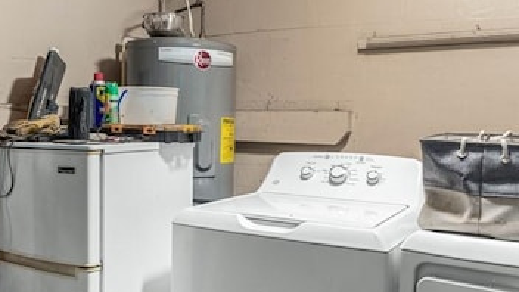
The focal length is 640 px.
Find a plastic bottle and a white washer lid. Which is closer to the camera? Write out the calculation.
Plastic bottle: pixel (99, 99), depth ≈ 210.7 cm
White washer lid: pixel (307, 219), depth ≈ 175.5 cm
Compare the depths: 175.5 < 210.7
Closer: white washer lid
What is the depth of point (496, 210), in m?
1.523
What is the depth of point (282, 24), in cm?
265.1
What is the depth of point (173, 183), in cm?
212.0
